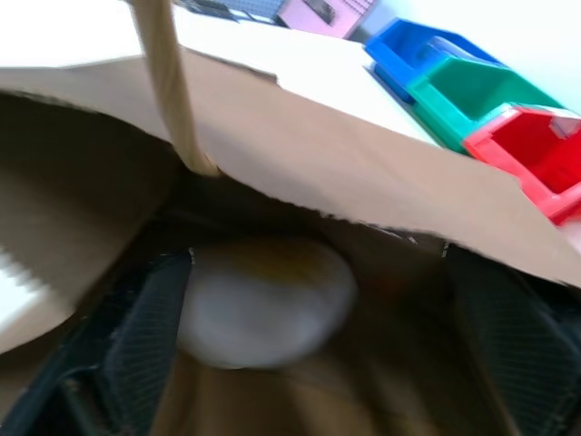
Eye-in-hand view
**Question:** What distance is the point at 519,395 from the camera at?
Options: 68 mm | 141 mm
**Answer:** 68 mm

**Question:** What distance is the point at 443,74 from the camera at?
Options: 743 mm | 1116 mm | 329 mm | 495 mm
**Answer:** 495 mm

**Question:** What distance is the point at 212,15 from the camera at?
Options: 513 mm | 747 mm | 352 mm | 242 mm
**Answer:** 513 mm

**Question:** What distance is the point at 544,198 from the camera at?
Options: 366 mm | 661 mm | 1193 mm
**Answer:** 366 mm

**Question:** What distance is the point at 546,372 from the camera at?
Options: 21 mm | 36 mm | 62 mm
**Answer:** 62 mm

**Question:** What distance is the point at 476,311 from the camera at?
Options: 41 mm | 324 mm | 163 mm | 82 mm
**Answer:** 82 mm

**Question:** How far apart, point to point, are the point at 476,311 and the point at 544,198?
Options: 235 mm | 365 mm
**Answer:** 365 mm

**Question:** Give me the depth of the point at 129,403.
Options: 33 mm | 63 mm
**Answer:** 63 mm

